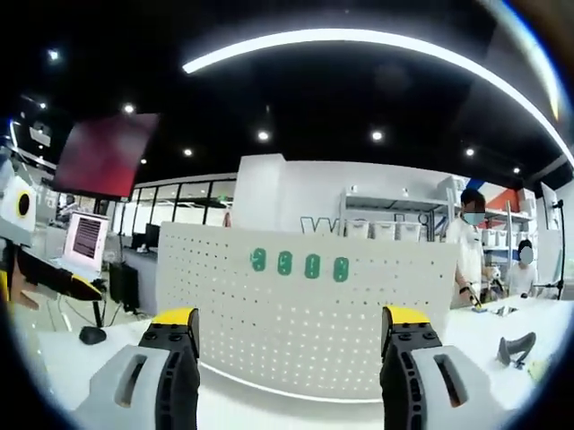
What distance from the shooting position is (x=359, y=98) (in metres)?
1.94

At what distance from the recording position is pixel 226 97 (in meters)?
2.14

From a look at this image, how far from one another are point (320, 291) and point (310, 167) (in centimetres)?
286.3

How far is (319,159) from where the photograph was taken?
3.14m

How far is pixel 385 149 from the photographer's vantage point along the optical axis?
8.584 feet

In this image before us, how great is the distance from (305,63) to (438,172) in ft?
8.93

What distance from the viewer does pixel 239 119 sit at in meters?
2.57

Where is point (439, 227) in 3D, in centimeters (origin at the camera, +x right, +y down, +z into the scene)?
(233.3, 8.3, 230.0)

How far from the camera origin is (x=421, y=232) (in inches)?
94.41

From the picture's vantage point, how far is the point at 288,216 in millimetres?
2918

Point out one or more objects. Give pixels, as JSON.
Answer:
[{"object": "screen", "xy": [85, 237]}, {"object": "mouse", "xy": [90, 335]}]

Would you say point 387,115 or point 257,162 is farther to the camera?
point 257,162

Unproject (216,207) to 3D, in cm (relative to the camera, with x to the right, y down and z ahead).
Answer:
(-154.2, -30.4, 377.8)

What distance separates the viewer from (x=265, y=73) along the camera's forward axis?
1762 millimetres

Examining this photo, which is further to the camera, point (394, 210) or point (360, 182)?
point (360, 182)

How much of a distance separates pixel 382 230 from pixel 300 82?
206.4cm

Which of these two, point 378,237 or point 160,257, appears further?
point 378,237

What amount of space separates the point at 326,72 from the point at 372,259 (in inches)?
89.48
